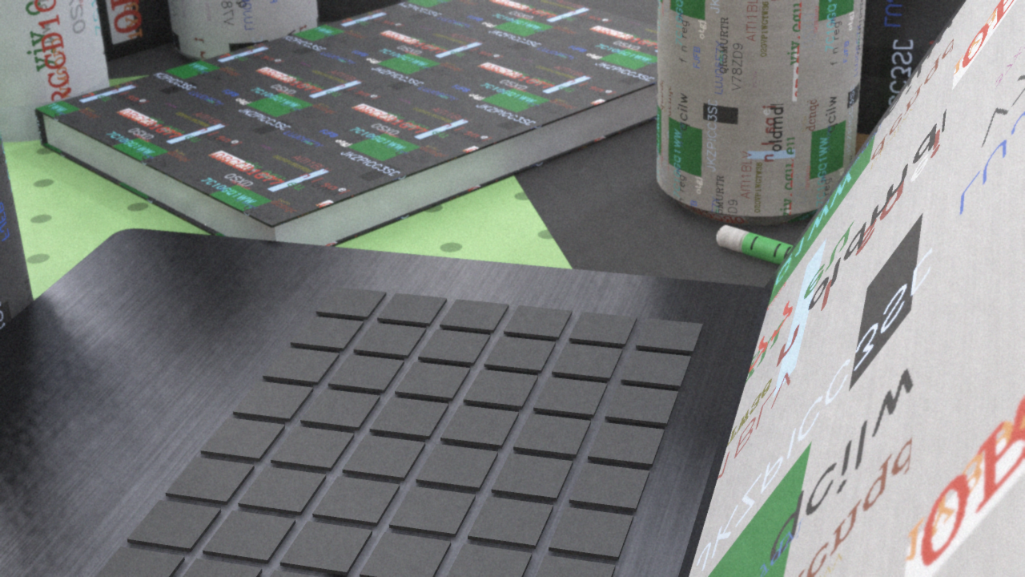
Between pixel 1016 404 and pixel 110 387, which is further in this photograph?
pixel 110 387

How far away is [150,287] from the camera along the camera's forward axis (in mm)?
476

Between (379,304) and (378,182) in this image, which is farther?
(378,182)

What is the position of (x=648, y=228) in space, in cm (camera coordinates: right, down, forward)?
(4.6, -2.0, 53.1)

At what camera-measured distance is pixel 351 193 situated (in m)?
0.525

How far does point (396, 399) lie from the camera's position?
1.344 feet

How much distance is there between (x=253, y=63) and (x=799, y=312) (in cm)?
33.9

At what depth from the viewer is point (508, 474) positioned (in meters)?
0.377

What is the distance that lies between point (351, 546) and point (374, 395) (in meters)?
0.066

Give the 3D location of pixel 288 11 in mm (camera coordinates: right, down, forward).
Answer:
(-99, -122, 689)

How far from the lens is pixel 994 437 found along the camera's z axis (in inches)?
7.61

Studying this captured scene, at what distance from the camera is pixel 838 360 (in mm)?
306

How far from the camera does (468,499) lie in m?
0.368

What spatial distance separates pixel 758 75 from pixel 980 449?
12.50 inches

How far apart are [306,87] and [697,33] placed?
0.184 metres

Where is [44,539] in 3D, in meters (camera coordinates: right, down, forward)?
(-0.108, 0.058, 0.361)

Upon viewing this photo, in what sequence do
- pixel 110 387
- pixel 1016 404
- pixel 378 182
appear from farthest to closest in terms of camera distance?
pixel 378 182, pixel 110 387, pixel 1016 404

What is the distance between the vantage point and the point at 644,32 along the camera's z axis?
66.8cm

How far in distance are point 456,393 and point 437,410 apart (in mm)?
10

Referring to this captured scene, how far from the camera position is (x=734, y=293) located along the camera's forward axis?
1.504ft

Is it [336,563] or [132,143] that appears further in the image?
[132,143]

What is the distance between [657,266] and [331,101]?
167mm

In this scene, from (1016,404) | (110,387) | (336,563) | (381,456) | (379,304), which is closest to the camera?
(1016,404)
